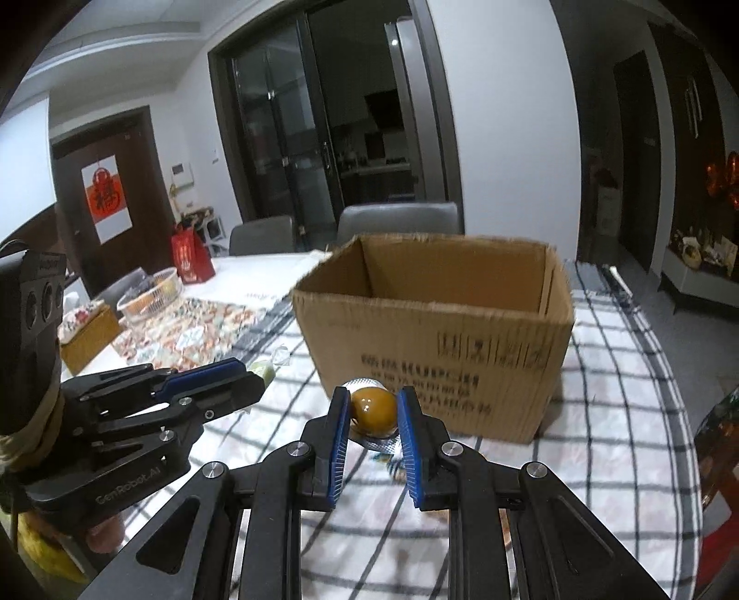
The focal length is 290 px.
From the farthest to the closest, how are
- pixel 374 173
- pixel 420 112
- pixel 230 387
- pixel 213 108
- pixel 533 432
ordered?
pixel 374 173
pixel 213 108
pixel 420 112
pixel 533 432
pixel 230 387

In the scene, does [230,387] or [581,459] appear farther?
[581,459]

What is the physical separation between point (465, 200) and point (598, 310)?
3.449 ft

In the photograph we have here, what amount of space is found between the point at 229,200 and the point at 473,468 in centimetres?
232.3

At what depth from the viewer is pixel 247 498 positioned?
65 mm

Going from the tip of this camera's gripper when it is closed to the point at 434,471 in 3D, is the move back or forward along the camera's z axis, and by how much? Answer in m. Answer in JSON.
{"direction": "back", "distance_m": 0.055}

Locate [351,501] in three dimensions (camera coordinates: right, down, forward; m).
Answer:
(-0.021, 0.168, 0.222)

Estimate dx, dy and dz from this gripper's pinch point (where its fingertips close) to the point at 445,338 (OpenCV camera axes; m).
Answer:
(0.049, -0.022, 0.068)

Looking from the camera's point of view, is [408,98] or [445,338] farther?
[408,98]

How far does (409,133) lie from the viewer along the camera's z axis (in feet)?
4.551

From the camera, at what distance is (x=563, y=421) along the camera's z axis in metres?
0.241

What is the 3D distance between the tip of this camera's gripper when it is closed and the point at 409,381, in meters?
0.119

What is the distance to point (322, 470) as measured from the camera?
0.074 m

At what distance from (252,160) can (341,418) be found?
2.185 m

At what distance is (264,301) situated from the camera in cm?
61.3

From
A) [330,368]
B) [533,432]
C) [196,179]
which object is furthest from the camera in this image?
[196,179]

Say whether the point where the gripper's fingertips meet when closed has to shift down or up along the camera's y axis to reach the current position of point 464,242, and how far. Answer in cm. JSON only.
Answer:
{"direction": "up", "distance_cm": 12.0}

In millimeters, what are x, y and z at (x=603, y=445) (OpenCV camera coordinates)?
(237, 131, 199)

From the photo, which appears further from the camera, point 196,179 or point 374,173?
point 374,173

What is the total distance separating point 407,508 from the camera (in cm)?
20.8

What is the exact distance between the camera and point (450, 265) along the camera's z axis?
12.53 inches

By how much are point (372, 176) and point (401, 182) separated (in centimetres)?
38.8

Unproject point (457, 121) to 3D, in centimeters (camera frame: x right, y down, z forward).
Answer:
(38.2, -90.2, 104.2)

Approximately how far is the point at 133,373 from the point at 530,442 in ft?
1.103

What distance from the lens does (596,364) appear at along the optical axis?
28.8 centimetres

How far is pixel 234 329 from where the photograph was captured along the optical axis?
0.528 metres

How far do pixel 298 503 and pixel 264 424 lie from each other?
0.283 metres
